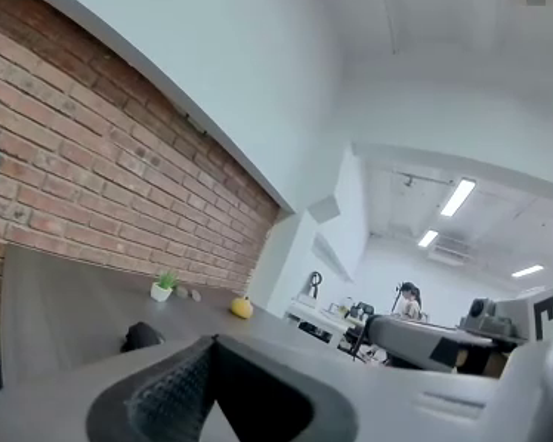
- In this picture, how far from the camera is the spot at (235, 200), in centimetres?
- 121.7 cm, roughly.
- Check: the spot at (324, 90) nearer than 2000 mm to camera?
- Yes.
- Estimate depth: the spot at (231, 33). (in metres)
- The depth is 0.742 m.
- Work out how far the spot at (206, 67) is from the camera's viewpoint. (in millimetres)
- 683 mm, roughly.
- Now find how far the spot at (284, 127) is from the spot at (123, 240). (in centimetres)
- Straight line: 102.2 cm.
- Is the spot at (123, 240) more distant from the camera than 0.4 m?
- Yes.
